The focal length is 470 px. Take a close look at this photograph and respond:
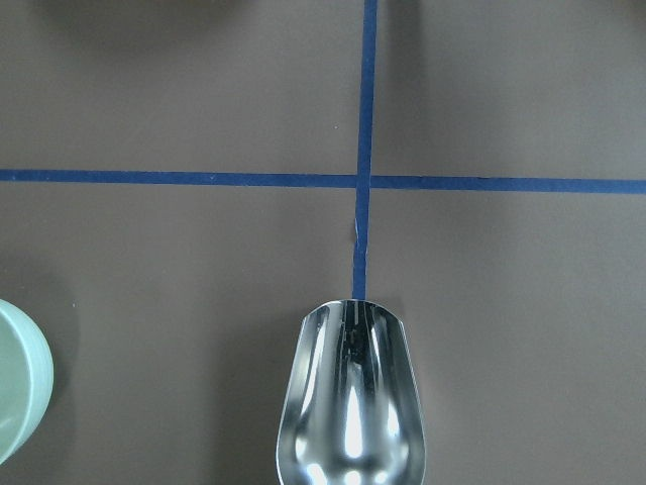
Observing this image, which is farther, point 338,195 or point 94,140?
point 94,140

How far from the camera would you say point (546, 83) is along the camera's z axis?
34.6 centimetres

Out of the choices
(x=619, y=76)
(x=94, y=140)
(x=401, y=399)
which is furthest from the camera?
(x=94, y=140)

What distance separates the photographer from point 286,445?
315mm

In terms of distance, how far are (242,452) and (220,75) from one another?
293 mm

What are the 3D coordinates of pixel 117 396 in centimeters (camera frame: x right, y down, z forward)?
(-16.2, 12.2, 36.5)

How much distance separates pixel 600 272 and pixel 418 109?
0.18m

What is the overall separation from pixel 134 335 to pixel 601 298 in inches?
13.79

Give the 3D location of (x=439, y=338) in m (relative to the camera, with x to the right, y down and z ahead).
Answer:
(0.085, 0.072, 0.342)

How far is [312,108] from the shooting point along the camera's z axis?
1.192ft

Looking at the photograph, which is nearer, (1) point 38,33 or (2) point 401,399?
(2) point 401,399

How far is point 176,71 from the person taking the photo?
37.7 cm

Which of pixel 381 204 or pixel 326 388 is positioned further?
pixel 381 204

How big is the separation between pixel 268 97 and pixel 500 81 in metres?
0.18

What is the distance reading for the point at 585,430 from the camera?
328 millimetres

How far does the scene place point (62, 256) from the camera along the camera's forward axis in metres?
0.38

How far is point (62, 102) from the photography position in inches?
15.20

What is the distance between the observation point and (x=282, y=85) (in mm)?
367

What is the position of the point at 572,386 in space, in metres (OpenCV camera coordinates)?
(0.177, 0.103, 0.331)

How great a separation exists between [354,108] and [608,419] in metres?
0.29

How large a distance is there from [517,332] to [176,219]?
0.27 m

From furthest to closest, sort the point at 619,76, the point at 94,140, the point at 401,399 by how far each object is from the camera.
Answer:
the point at 94,140, the point at 619,76, the point at 401,399

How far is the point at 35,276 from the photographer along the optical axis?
1.246ft
